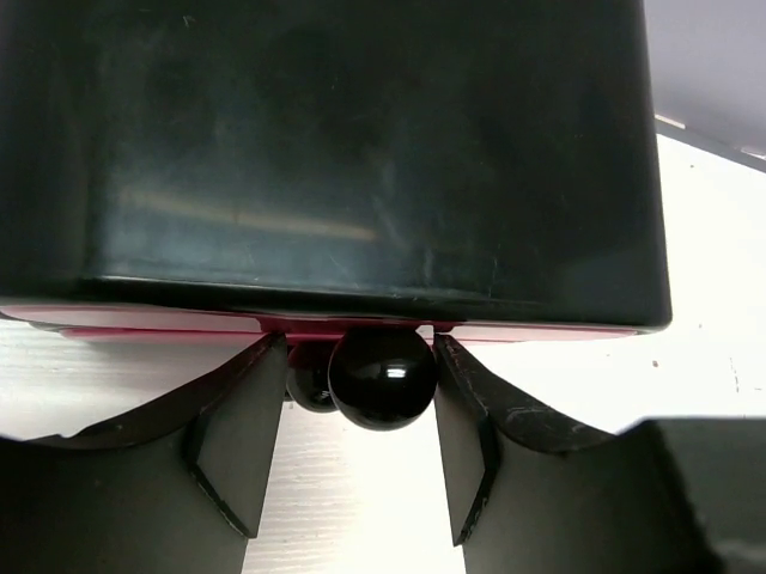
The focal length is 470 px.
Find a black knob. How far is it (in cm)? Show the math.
Pixel: (381, 377)
Endpoints: (382, 328), (382, 429)
Span in pixels = 429 - 328 = 101 px
True span ~ 2.8 cm
Depth = focal length * true span / span in pixels = 470 * 2.8 / 101 = 13.0 cm
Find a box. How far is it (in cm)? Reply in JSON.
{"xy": [334, 156], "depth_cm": 10.7}
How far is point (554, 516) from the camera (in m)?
0.054
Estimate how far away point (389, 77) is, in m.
0.114
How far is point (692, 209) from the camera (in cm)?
44.8
